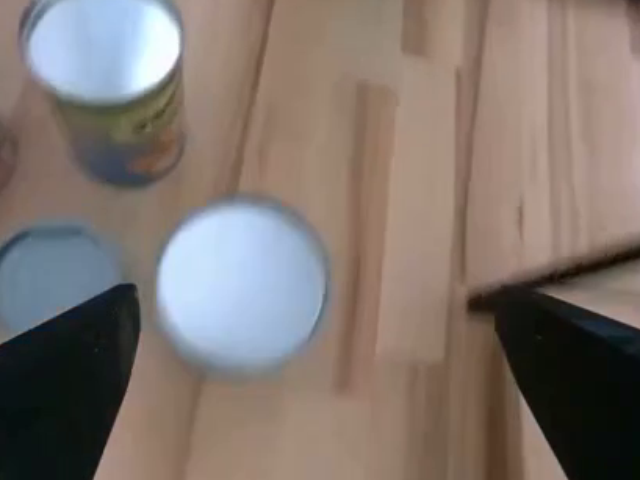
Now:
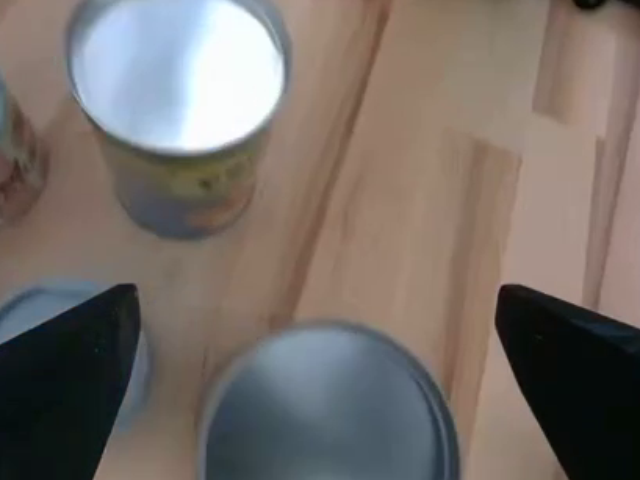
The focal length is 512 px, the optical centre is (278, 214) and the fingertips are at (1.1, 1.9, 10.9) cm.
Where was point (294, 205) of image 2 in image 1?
[219, 149]
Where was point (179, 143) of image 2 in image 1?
[112, 95]
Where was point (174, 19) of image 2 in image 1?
[97, 11]
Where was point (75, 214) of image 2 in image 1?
[45, 181]
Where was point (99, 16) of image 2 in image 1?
[43, 13]
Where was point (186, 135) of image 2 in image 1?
[117, 89]
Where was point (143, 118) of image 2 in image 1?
[84, 82]
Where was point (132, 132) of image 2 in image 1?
[78, 93]
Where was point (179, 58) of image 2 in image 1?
[104, 37]
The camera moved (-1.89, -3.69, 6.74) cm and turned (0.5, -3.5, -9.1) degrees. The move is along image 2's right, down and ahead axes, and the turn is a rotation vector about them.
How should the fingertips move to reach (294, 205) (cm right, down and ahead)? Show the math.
In image 1: (219, 149)
Lens distortion: small
Corrected for the turn = (219, 149) rotated by (-0.5, 3.5, 9.1) degrees = (261, 148)
Parallax in y = 148 - 205 = -57 px
Pixels from centre = 148 - 214 = -66 px
Depth = (focal length · move down - pixels from centre · move ahead) / parallax = (512 · (-3.69) - (-66) · 6.74) / (-57) = (-1889.28 - (-444.84)) / (-57) = -1444.44 / (-57) = 25.3 cm
Right of the camera = (x - centre x) · depth / focal length = (294 - 278) · 25.3 / 512 = 0.8 cm
Down from the camera = (y - centre y) · depth / focal length = (205 - 214) · 25.3 / 512 = -0.4 cm
Offset = (right, down, depth) - fingertips = (0.8, -0.4, 25.3) - (1.1, 1.9, 10.9) = (-0.3, -2.3, 14.4) cm
Between the fingers? no
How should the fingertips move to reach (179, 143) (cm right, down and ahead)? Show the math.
In image 1: (112, 95)
Lens distortion: small
Corrected for the turn = (112, 95) rotated by (-0.5, 3.5, 9.1) degrees = (166, 80)
Parallax in y = 80 - 143 = -63 px
Pixels from centre = 80 - 214 = -134 px
Depth = (focal length · move down - pixels from centre · move ahead) / parallax = (512 · (-3.69) - (-134) · 6.74) / (-63) = (-1889.28 - (-903.16)) / (-63) = -986.12 / (-63) = 15.7 cm
Right of the camera = (x - centre x) · depth / focal length = (179 - 278) · 15.7 / 512 = -3.0 cm
Down from the camera = (y - centre y) · depth / focal length = (143 - 214) · 15.7 / 512 = -2.2 cm
Offset = (right, down, depth) - fingertips = (-3.0, -2.2, 15.7) - (1.1, 1.9, 10.9) = (-4.1, -4.1, 4.8) cm
Between the fingers? no
